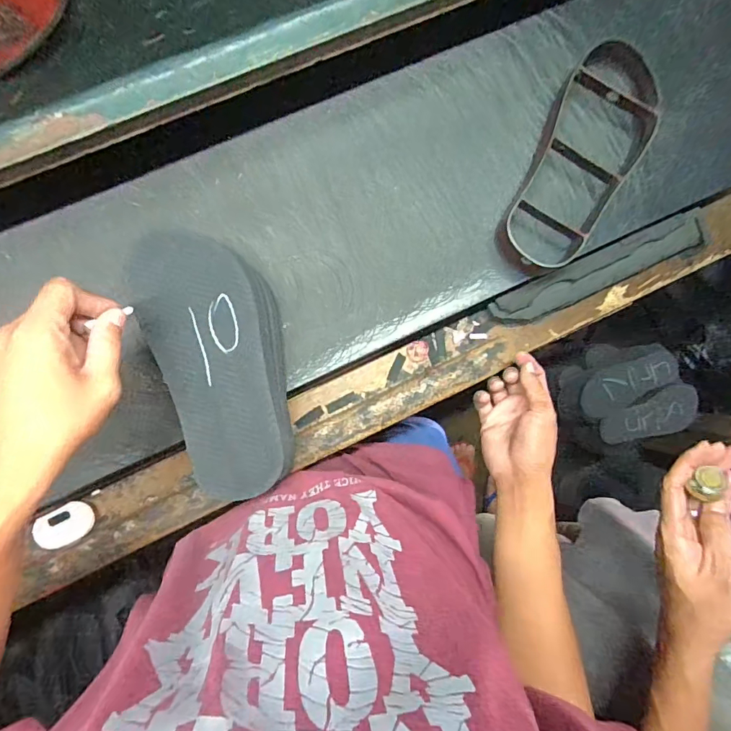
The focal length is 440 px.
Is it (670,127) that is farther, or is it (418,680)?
(670,127)

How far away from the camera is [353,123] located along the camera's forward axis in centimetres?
48.3

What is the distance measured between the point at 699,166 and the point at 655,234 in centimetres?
8.3

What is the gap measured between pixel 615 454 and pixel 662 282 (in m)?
0.614

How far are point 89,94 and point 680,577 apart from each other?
2.129 ft

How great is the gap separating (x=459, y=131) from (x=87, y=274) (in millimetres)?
427

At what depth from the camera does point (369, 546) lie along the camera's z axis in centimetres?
35.5

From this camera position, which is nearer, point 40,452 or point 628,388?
point 40,452

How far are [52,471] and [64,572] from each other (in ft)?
0.840

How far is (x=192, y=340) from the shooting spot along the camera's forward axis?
1.313 feet

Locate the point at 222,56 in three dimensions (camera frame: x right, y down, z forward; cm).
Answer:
(-12.2, -26.2, 37.6)

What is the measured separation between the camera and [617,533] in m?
0.660

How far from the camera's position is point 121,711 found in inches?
8.08

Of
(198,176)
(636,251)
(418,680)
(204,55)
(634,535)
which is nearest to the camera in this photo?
(418,680)

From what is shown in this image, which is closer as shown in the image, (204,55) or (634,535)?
(204,55)

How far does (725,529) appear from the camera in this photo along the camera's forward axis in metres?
0.389

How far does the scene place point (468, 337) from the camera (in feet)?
1.809

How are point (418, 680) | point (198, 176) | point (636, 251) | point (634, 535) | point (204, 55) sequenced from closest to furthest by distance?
point (418, 680)
point (204, 55)
point (198, 176)
point (636, 251)
point (634, 535)

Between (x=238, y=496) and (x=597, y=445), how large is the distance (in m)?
0.961

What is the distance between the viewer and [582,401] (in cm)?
111.5

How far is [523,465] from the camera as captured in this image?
45.1 cm

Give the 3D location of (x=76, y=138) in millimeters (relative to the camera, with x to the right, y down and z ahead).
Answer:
(-241, -190, 370)

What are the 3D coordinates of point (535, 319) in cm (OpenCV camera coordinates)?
(20.7, -5.6, 53.8)
